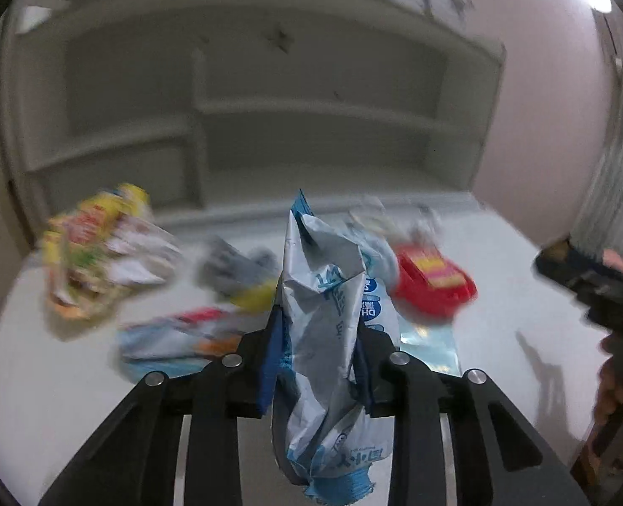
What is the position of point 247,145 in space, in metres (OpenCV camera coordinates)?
(-0.099, -0.168, 0.366)

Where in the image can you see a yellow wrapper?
(88, 247)

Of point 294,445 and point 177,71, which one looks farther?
point 177,71

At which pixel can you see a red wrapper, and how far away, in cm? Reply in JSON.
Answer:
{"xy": [433, 285], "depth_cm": 18.4}

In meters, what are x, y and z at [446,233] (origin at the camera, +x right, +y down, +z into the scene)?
(0.182, -0.027, 0.311)

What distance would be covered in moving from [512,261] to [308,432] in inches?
13.91

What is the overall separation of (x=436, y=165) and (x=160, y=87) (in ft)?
1.757

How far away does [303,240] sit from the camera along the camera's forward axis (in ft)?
0.392

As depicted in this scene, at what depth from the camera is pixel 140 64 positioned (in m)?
0.222

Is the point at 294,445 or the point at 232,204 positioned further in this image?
the point at 232,204

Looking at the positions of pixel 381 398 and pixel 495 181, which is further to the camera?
pixel 495 181

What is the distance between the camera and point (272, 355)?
8.4cm

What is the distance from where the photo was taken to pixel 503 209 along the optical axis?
2.661 ft

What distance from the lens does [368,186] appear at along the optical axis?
383 millimetres

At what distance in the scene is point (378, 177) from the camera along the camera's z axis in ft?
1.373

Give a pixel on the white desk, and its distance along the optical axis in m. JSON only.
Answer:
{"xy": [501, 319], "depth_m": 0.204}

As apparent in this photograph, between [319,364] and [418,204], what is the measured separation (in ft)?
1.085

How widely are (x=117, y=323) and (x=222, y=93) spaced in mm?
320

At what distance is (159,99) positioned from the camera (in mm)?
269

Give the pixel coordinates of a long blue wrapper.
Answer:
(176, 344)

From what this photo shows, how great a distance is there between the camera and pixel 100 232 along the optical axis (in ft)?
0.568
